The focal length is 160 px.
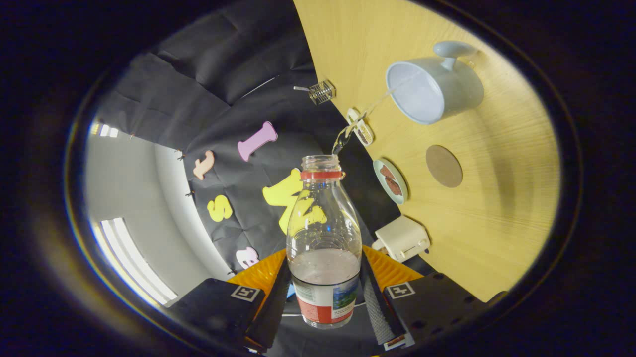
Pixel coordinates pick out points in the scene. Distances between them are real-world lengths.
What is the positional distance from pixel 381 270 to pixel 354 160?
72.1 cm

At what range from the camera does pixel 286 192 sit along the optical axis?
2.870 feet

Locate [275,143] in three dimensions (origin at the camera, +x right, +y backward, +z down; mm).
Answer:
(-270, -876, -274)

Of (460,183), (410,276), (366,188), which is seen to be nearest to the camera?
(410,276)

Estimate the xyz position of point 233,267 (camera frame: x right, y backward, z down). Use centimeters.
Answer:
(-73.1, -103.0, 78.5)

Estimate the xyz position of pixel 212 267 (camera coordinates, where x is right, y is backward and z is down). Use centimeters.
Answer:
(-108.9, -113.5, 94.7)

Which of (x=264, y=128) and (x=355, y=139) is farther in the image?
(x=264, y=128)

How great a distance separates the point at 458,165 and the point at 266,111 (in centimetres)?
102.6

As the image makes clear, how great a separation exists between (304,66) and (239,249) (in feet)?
5.118

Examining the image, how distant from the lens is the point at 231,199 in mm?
985

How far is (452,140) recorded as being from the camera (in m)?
0.174

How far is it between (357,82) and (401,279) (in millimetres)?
456

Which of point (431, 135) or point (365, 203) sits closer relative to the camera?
point (431, 135)

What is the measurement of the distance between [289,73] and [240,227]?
1260mm

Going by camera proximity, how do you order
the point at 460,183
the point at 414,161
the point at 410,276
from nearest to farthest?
the point at 410,276, the point at 460,183, the point at 414,161

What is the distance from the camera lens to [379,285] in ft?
0.241

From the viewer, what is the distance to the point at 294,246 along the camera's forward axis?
10.2cm

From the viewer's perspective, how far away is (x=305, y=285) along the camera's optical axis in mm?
95

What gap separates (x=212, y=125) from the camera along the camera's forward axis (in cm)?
99.6

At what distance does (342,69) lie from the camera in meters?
0.341

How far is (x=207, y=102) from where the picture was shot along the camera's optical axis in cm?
76.8

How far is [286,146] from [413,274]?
0.881 meters

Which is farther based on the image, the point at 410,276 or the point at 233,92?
the point at 233,92
